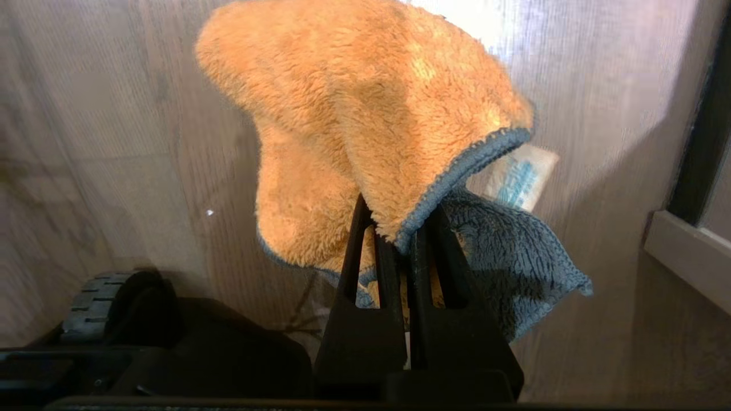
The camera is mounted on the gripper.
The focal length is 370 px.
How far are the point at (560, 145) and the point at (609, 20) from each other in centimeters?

13.3 cm

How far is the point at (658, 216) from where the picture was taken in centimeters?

45.6 cm

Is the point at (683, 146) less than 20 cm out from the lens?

Nope

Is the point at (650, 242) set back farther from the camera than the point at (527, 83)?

Yep

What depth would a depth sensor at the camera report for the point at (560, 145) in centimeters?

42.7 cm

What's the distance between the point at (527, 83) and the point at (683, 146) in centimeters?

20.5 cm

